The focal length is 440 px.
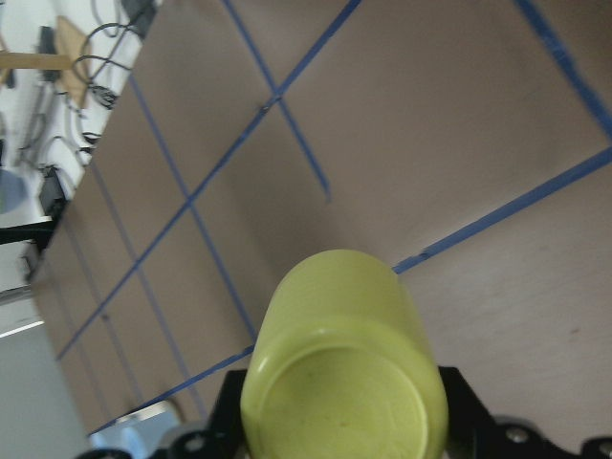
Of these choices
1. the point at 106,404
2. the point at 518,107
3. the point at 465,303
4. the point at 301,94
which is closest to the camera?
the point at 518,107

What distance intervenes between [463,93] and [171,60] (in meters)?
0.435

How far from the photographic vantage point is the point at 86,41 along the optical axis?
114.7 cm

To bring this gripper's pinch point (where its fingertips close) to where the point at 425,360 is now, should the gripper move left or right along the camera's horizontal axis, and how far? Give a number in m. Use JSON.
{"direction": "right", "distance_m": 0.022}

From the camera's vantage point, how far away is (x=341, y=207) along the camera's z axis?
48.5cm

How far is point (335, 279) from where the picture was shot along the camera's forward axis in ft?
0.511

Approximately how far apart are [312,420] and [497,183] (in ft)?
0.993

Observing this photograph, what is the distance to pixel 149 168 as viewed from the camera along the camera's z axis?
0.735 meters

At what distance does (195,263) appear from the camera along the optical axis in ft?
2.308

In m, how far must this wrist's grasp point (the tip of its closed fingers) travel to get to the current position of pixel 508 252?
0.270

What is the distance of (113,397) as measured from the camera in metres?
1.074

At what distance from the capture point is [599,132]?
315 millimetres

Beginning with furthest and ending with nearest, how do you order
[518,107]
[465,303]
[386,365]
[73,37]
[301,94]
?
[73,37]
[301,94]
[465,303]
[518,107]
[386,365]

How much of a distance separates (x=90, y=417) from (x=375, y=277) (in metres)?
1.334

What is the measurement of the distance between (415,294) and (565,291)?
5.33 inches

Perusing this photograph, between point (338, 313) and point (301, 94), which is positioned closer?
point (338, 313)

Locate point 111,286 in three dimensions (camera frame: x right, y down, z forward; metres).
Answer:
(-0.416, 0.120, 0.942)

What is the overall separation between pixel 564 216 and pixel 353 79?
0.747 ft

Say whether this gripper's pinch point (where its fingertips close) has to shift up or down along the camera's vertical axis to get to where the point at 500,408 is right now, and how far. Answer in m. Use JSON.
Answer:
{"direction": "down", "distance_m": 0.109}

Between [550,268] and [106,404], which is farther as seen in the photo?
[106,404]

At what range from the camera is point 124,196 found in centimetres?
81.3

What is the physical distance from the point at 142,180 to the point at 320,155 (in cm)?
40.4

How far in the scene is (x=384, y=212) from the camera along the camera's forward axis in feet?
1.473

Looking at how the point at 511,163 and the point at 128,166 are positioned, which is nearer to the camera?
the point at 511,163

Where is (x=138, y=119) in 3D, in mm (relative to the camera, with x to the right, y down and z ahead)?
(-277, -180, 725)

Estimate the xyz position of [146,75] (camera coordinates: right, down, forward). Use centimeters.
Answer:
(-24.8, -23.8, 68.3)

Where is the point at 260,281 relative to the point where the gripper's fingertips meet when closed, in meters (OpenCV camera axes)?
(-0.076, 0.013, 0.446)
